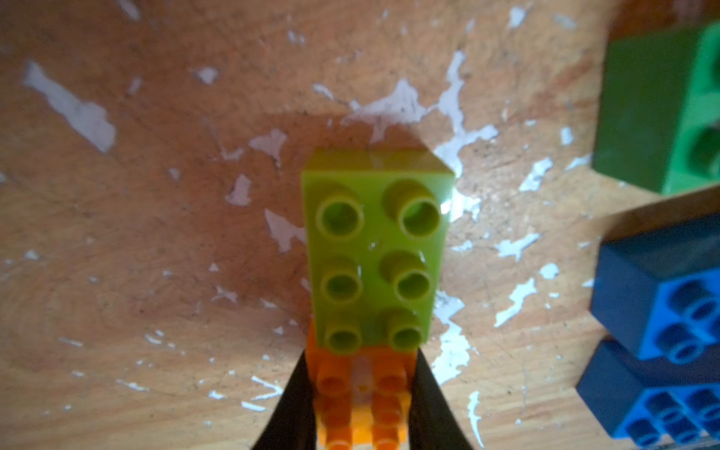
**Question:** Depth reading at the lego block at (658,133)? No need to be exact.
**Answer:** ~5 cm

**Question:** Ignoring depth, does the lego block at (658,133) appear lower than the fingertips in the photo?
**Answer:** no

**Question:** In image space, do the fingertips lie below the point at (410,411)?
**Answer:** no

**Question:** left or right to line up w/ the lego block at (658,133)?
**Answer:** right

